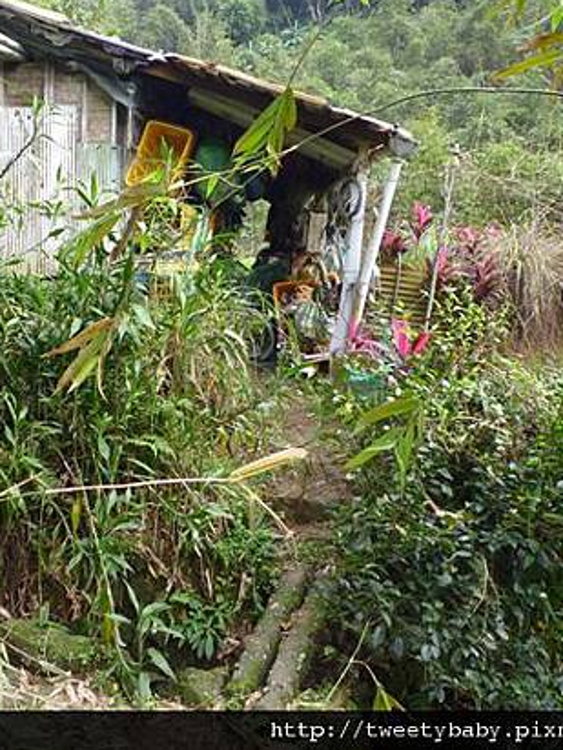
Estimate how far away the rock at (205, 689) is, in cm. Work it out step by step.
Opposite edges: (176, 685), (225, 685)
Physical span ≈ 16.7 cm
Span in pixels = 225 − 176 = 49 px
Focal length ≈ 620 px
Distance from the camera = focal length × physical span / span in pixels = 620 × 16.7 / 49 = 211.3 cm
